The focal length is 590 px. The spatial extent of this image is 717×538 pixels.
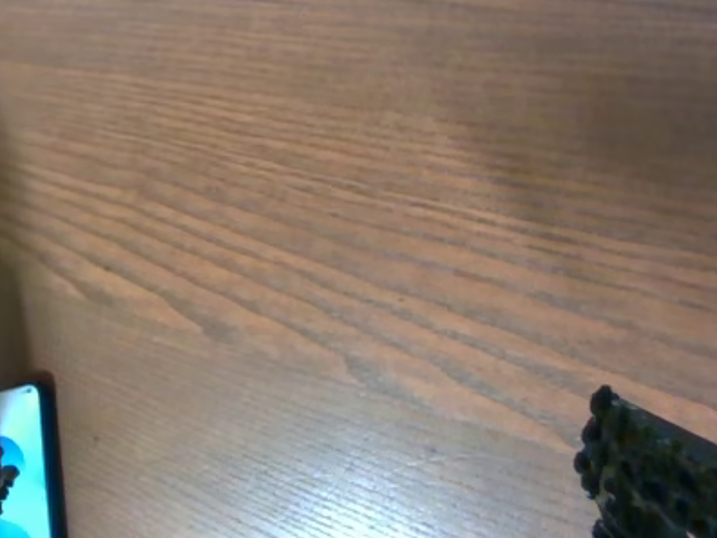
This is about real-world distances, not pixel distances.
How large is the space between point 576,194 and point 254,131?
0.536 ft

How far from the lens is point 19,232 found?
353 millimetres

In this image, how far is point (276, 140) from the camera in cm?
31.3

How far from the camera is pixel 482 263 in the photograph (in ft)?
0.903

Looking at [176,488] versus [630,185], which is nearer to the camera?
[630,185]

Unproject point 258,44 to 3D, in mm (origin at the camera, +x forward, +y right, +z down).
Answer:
(325, -57, -127)

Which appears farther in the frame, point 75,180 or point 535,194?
point 75,180

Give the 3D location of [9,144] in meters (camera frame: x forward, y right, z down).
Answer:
(0.367, -0.237, -0.085)

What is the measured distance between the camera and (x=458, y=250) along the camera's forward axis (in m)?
0.279

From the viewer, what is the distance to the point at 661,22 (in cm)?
27.1

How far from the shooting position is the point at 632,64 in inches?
10.69

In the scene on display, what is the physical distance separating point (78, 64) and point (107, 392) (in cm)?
21.4

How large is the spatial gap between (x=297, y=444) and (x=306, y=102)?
0.576ft

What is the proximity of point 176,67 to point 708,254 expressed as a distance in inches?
11.16

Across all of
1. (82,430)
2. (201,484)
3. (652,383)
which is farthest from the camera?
(82,430)

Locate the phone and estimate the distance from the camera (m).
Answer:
(17,462), 0.316 m

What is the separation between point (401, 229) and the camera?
28.7 centimetres

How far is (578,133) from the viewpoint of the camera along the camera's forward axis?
0.273 m
